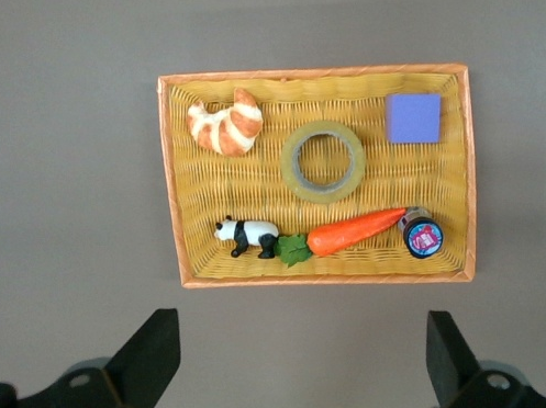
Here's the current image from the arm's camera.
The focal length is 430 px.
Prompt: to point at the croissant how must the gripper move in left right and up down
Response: left 12.4 centimetres, up 8.5 centimetres

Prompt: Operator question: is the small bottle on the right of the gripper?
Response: yep

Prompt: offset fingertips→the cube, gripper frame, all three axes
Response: right 11.3 centimetres, up 10.5 centimetres, forward 38.0 centimetres

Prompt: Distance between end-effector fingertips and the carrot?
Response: roughly 42.5 centimetres

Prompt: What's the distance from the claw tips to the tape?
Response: roughly 40.4 centimetres

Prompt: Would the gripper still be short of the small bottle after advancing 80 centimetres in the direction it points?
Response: nope

